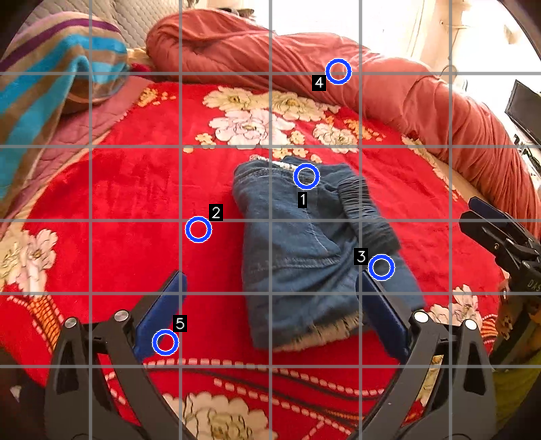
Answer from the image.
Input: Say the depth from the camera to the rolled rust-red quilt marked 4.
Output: Close to 47.6 cm.
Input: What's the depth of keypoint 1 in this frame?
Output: About 20.7 cm.
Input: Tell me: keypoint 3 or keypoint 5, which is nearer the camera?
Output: Keypoint 5 sits closer.
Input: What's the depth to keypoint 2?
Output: Maybe 20.6 cm.
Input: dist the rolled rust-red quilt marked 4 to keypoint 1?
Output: About 49.4 cm apart.
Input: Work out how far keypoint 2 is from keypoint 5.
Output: Roughly 11.7 cm.
